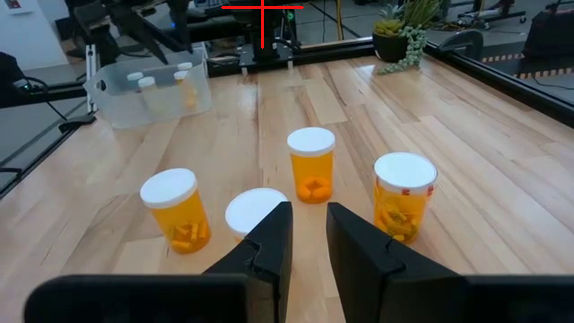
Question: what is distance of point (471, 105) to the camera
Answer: about 44.7 centimeters

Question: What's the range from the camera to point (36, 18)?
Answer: about 339.2 centimeters

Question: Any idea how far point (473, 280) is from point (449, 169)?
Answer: about 33.0 centimeters

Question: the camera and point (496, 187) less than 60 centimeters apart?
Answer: yes

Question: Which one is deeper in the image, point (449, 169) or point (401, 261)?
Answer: point (449, 169)

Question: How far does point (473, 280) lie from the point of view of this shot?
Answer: about 3.7 centimeters

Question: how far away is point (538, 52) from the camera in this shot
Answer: about 323.4 centimeters

